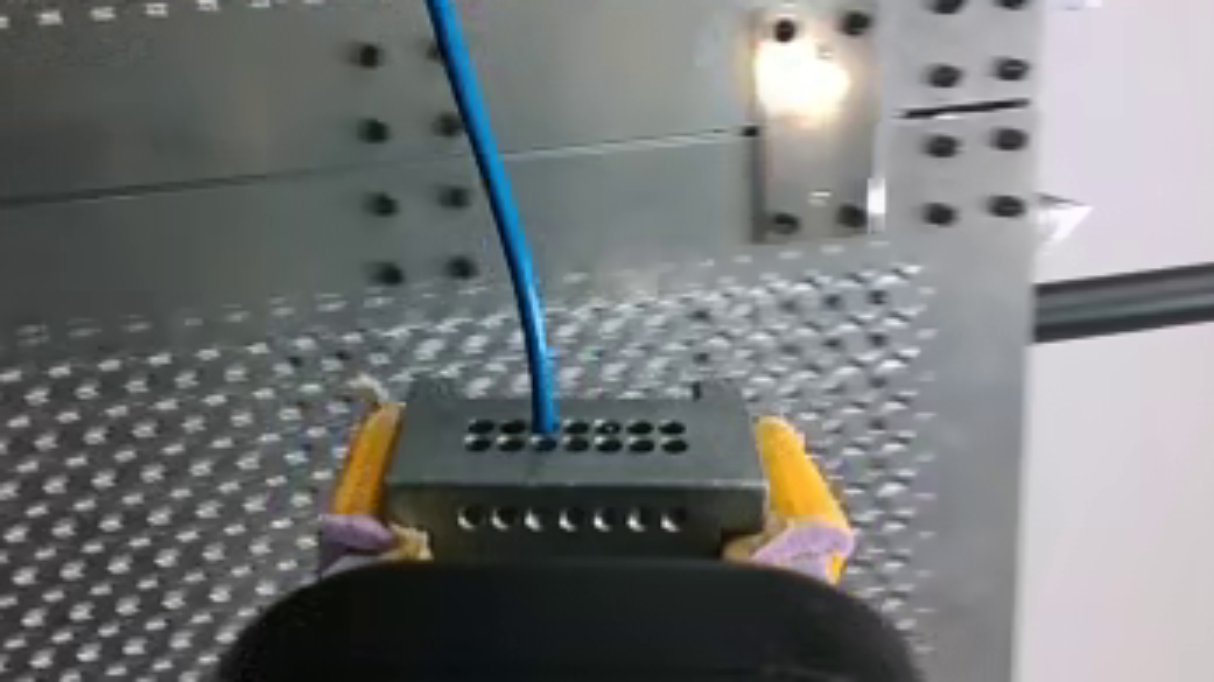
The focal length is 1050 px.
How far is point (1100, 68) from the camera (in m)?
0.479
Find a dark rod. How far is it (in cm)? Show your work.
Position in the image: (1145, 302)
Opposite edges: (1164, 269), (1171, 325)
Span in pixels = √((1171 - 1164)² + (325 - 269)²) = 56 px
Physical span ≈ 2.8 cm
Distance = focal length · physical span / span in pixels = 1050 · 2.8 / 56 = 52.5 cm
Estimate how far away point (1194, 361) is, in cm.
52.5
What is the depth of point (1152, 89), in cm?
48.5
